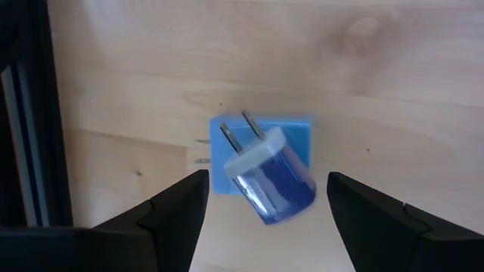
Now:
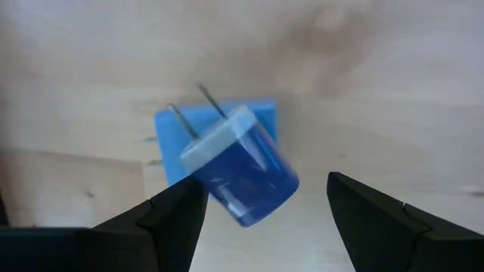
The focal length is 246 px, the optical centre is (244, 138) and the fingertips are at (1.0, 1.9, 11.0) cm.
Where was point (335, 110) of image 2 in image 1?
[366, 108]
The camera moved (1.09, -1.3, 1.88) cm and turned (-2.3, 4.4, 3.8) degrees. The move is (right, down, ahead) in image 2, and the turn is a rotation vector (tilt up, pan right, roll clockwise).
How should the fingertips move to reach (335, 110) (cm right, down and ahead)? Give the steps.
Same point in image 1: (366, 108)
Lens distortion: small
Corrected for the turn = (366, 108) rotated by (2.3, -4.4, -3.8) degrees = (341, 92)
Shift in y = 92 − 110 = -18 px
Pixels from centre = 92 − 138 = -46 px
Depth = (focal length × move down − pixels from centre × move ahead) ÷ shift = (246 × (-1.3) − (-46) × 1.88) ÷ (-18) = (-319.8 − (-86.48)) ÷ (-18) = -233.32 ÷ (-18) = 13.0 cm
Right of the camera = (x − centre x) × depth ÷ focal length = (335 − 244) × 13.0 ÷ 246 = 4.8 cm
Down from the camera = (y − centre y) × depth ÷ focal length = (110 − 138) × 13.0 ÷ 246 = -1.5 cm
Offset = (right, down, depth) − fingertips = (4.8, -1.5, 13.0) − (1.0, 1.9, 11.0) = (3.8, -3.4, 2.0) cm
Between the fingers? no
